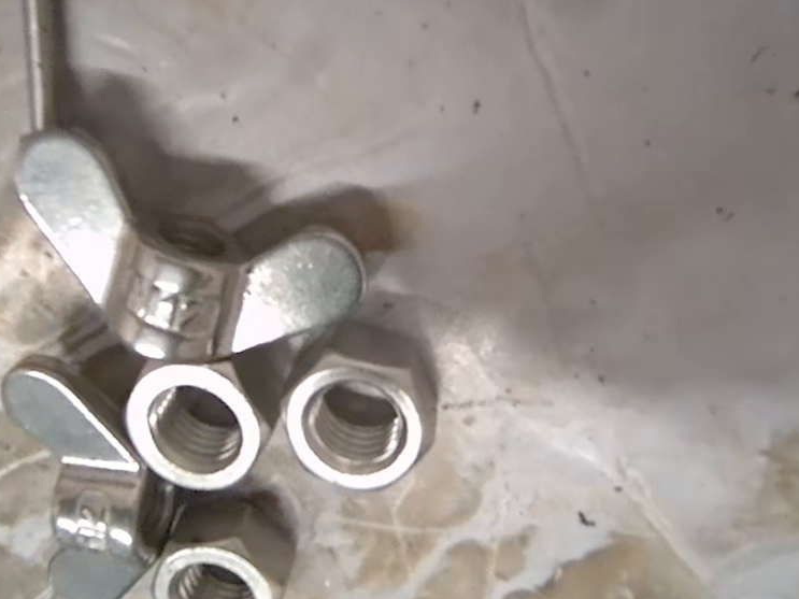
In reality, the hex nut seen at (360, 402) is 2.5 centimeters wide.
The camera is separated from the hex nut seen at (360, 402) by 13.2 centimeters.
